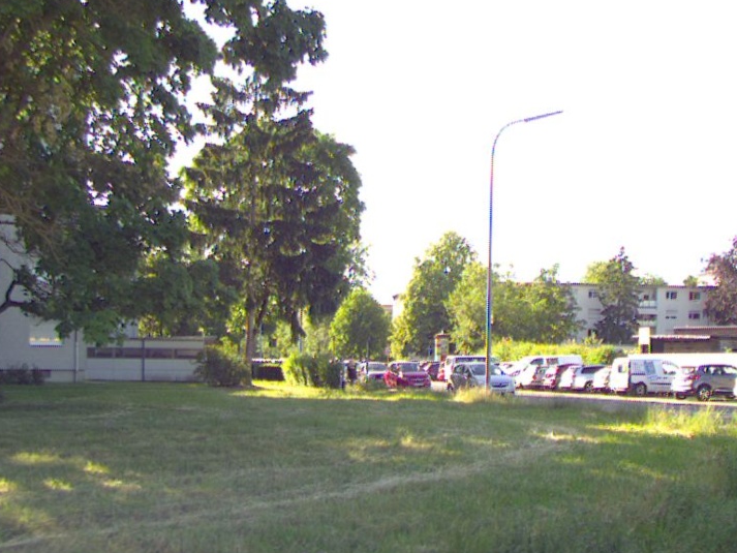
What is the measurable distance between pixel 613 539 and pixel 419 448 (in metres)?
6.21

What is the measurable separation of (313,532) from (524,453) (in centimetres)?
611

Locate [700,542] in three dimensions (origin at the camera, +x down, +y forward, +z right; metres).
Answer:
(1.77, 7.14, 2.29)

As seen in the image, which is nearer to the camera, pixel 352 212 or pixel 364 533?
pixel 364 533

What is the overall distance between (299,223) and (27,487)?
3642cm

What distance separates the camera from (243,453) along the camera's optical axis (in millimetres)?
11953

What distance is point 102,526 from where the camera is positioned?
6.97m

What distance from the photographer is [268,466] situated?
433 inches

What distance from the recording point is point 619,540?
681cm

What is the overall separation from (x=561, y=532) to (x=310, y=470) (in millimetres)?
4329

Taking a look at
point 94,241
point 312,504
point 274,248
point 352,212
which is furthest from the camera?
point 352,212

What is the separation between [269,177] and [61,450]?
34199 millimetres

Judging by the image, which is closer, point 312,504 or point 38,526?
point 38,526

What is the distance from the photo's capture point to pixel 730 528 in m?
7.26

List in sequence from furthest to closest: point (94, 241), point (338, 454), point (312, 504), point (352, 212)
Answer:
1. point (352, 212)
2. point (94, 241)
3. point (338, 454)
4. point (312, 504)

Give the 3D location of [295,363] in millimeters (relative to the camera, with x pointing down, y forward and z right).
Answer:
(4329, 53107, -3865)

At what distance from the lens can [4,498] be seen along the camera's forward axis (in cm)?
828

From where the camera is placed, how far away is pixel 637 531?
7.21 meters

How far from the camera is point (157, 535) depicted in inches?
258

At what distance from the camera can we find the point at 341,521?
724 centimetres

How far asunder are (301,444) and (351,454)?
5.19ft

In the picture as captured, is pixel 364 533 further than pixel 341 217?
No

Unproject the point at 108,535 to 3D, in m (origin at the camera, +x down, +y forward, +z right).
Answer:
(1.69, 6.73, -1.77)
